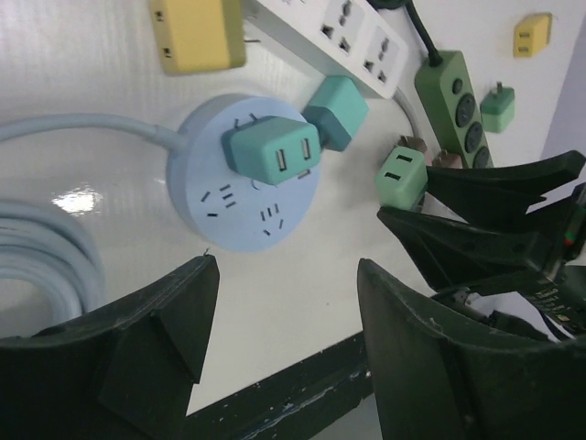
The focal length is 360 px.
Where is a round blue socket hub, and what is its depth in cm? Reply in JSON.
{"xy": [243, 214], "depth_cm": 24.4}
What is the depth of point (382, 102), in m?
0.339
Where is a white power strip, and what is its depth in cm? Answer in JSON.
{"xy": [341, 37], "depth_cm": 24.7}
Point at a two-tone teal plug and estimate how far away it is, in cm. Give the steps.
Position in the image: (401, 179)
Edges: (397, 207), (405, 146)
Size in pixels = sqrt((405 - 397)^2 + (207 - 146)^2) = 62 px
Physical size ≈ 4.7 cm
Distance = focal length * physical size / size in pixels = 360 * 4.7 / 62 = 27.3 cm
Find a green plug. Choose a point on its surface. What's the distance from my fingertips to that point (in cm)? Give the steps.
Where the fingertips would meet: pixel (285, 262), depth ≈ 15.0 cm
Green plug: pixel (497, 107), depth ≈ 44.7 cm
Ahead = object depth - fingertip depth = 44.7 - 15.0 = 29.7 cm
Right of the fingertips ≈ 25.7 cm
Down from the fingertips ≈ -16.2 cm
Total distance = sqrt(ahead^2 + right^2 + down^2) = sqrt(29.7^2 + 25.7^2 + (-16.2)^2) = 42.5 cm
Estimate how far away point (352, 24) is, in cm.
25.0
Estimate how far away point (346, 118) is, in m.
0.281
